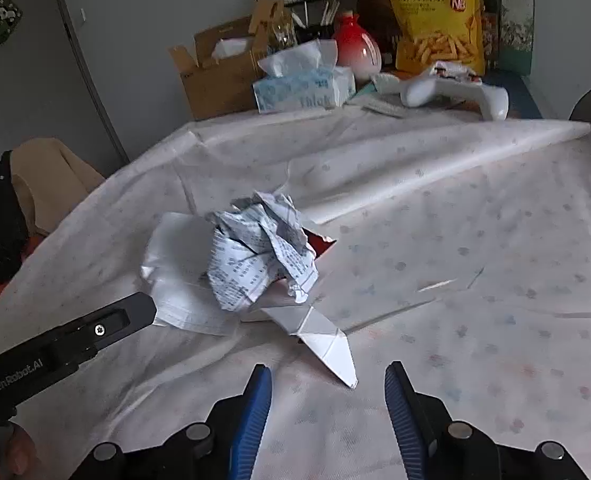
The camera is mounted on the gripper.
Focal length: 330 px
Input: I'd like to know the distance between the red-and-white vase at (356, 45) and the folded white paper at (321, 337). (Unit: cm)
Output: 54.0 centimeters.
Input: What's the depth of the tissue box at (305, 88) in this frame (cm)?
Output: 44.3 centimeters.
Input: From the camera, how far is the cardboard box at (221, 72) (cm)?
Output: 52.2 centimeters.
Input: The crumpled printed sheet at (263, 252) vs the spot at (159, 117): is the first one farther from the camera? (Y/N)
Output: N.
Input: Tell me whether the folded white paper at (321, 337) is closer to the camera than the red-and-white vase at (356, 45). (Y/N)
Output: Y.
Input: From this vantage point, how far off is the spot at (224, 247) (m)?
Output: 0.174 meters.
